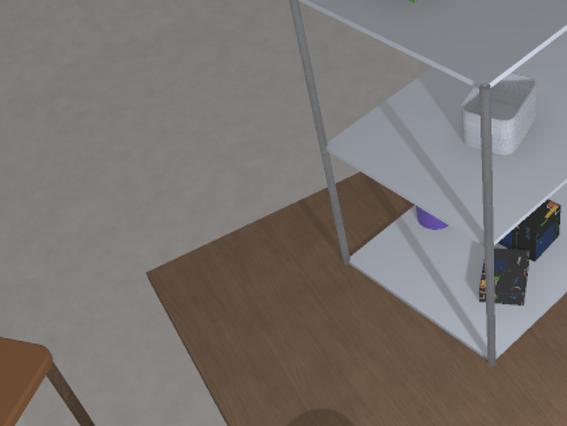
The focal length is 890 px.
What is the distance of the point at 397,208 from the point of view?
1568 millimetres

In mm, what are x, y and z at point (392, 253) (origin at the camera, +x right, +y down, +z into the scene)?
(182, 68, 1485)

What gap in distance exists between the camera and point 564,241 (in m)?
1.432

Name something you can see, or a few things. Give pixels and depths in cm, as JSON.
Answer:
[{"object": "box", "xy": [508, 276], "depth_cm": 136.7}]

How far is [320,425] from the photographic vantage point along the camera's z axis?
128.3 cm

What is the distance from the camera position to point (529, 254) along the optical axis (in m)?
1.410

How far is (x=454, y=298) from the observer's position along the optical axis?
4.568 ft

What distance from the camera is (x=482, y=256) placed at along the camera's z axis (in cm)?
144.3

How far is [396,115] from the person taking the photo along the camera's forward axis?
1342 mm

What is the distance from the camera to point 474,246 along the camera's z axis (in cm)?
146.1

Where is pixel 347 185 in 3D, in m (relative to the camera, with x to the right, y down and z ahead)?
(0.118, -0.049, 1.634)
